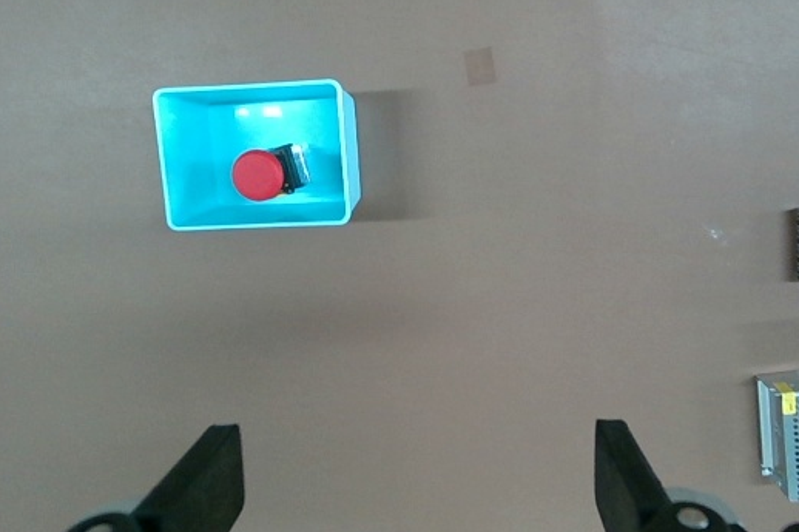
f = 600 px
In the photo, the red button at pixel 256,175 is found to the left of the gripper.
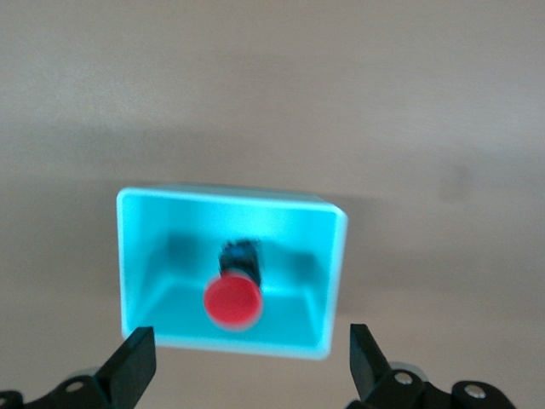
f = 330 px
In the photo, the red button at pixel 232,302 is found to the left of the gripper.
